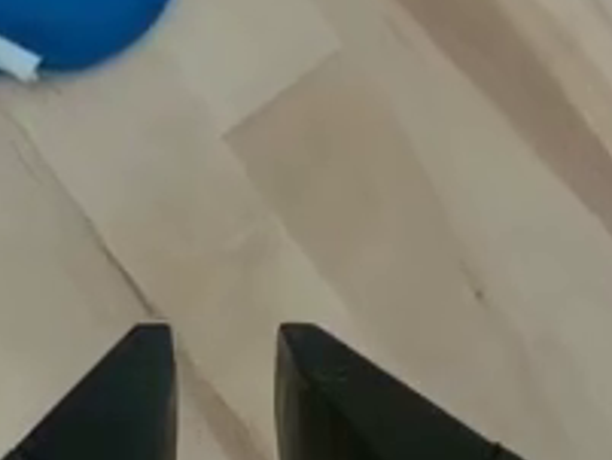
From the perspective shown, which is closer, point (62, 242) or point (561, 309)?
point (62, 242)

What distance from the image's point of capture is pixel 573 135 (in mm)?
314

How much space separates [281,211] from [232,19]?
5.9 centimetres

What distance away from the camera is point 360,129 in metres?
0.30

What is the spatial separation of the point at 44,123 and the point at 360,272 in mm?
104

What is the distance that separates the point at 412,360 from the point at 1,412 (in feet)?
0.40

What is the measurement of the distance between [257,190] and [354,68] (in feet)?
0.15

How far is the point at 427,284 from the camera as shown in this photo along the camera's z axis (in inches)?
12.00

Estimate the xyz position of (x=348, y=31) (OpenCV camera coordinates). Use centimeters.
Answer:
(1.2, -6.0, 30.0)

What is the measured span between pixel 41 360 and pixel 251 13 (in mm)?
120

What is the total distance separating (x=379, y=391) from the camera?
0.09 m

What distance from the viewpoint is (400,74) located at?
0.30 meters

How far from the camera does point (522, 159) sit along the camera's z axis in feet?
1.02

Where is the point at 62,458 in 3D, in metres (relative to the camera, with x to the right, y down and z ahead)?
(-0.018, 0.017, 0.072)

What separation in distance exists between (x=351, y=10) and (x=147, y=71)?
0.06m

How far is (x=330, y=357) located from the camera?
0.320ft

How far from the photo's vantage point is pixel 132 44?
11.23 inches

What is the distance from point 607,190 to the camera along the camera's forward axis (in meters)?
0.32

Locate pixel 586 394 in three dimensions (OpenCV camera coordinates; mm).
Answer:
(82, 49, 315)
